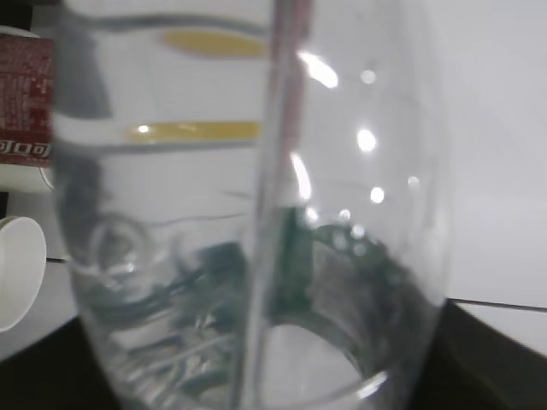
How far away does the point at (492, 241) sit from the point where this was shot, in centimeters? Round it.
42 centimeters from the camera.
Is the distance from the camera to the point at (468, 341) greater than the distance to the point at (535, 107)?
No.
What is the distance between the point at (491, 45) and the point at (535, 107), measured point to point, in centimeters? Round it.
I get 7 centimeters.
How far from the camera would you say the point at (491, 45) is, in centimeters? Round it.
Looks like 41 centimeters.
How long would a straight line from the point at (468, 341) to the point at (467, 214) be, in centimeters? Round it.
About 38 centimeters, straight-line.
